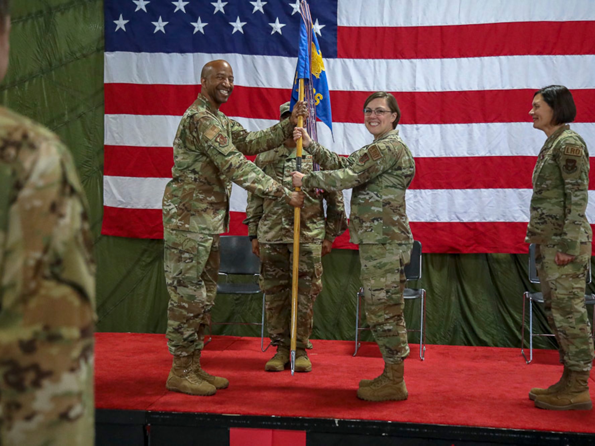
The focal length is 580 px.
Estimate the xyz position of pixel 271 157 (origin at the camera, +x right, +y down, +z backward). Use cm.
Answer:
(-19, -47, -422)

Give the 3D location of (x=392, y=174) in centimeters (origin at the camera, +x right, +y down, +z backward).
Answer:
(56, -29, -342)

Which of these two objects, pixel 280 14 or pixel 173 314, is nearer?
pixel 173 314

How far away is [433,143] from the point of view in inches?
204

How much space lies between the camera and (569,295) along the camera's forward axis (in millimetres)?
3256

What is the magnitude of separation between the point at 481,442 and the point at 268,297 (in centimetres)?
184

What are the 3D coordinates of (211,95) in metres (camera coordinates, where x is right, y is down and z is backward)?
(-0.53, -0.78, -3.56)

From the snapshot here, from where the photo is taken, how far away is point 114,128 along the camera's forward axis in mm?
5503

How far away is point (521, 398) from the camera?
351cm

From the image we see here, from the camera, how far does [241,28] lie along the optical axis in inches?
212

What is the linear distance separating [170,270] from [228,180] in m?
0.64

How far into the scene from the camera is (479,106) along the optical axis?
5141mm

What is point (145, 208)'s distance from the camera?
17.9 ft

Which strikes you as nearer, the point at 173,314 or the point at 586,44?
the point at 173,314

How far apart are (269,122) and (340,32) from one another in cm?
103

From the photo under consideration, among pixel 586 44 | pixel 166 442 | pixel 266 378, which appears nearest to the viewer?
pixel 166 442

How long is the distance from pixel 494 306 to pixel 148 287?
3.24 metres

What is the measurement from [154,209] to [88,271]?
15.3 feet

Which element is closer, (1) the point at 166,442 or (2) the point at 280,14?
(1) the point at 166,442

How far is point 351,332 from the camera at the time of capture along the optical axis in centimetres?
541

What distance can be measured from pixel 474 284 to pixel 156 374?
294cm

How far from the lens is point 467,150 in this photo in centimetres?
514

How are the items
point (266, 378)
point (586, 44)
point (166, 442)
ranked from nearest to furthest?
1. point (166, 442)
2. point (266, 378)
3. point (586, 44)
